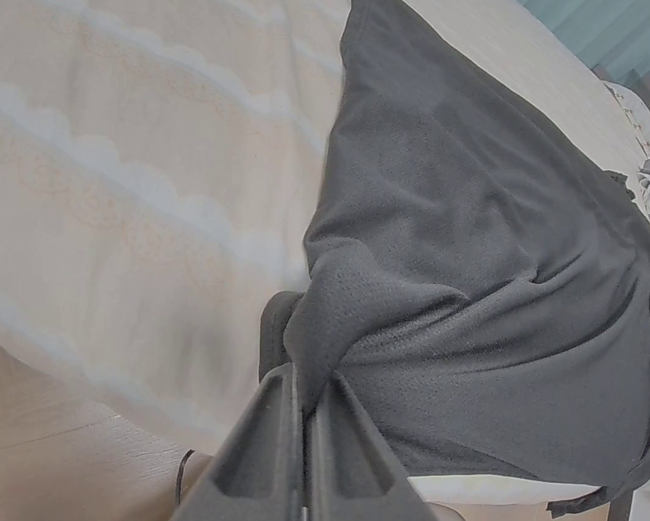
Depth check: is the surface at (x=386, y=125) in front of the surface at (x=229, y=150) from the camera's point of view? (yes/no) no
Quick one: depth of the surface at (x=393, y=184)? about 16.5 cm
How far off is the surface at (x=192, y=26) from the surface at (x=386, y=125)? about 13.3 cm
What depth would a depth sensor at the camera report for the surface at (x=340, y=138)? about 16.4 cm
Which one is farther, camera-wise: the surface at (x=251, y=105) or the surface at (x=216, y=319)? the surface at (x=251, y=105)
What's the range from the camera to the surface at (x=192, y=26)? about 14.9 cm
